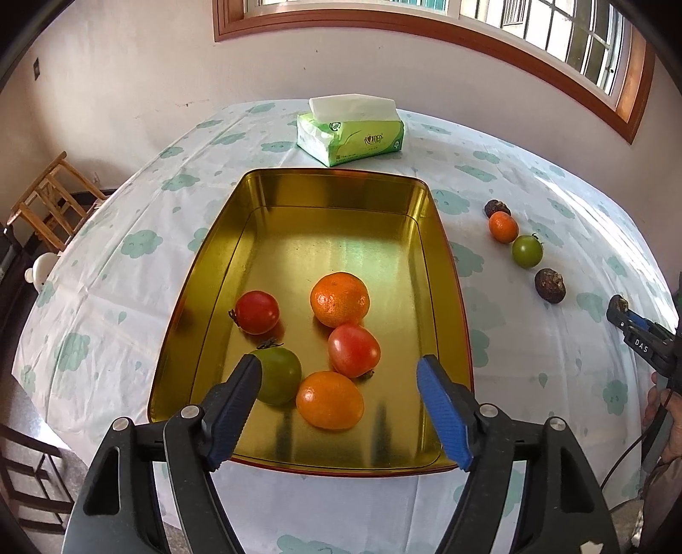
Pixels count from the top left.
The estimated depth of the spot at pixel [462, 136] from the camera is 0.441 meters.
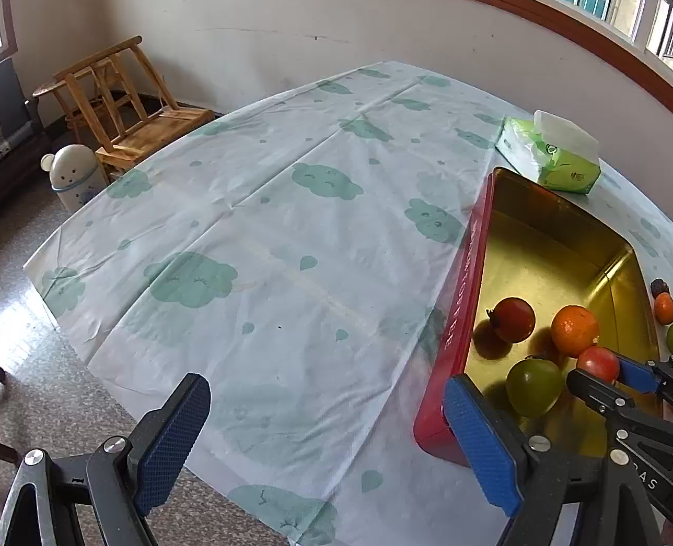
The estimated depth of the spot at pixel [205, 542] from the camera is 0.495 meters.
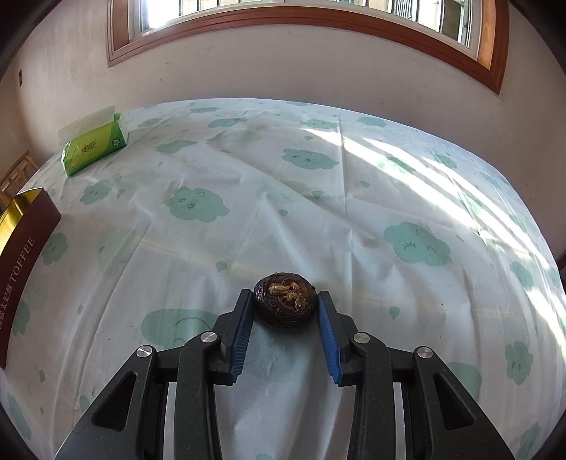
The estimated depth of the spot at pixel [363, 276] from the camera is 0.140 meters.
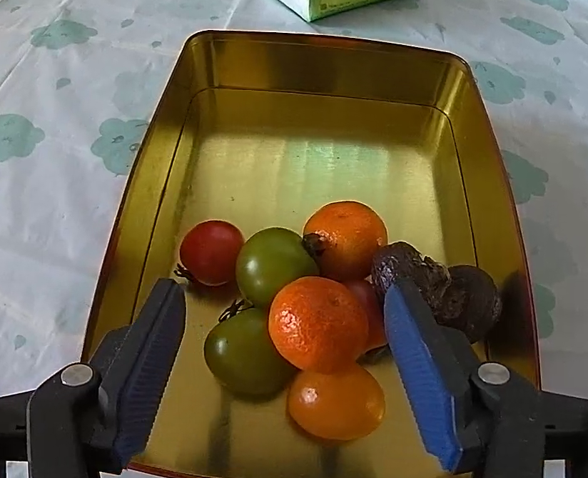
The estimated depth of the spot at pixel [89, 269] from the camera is 0.215 meters.
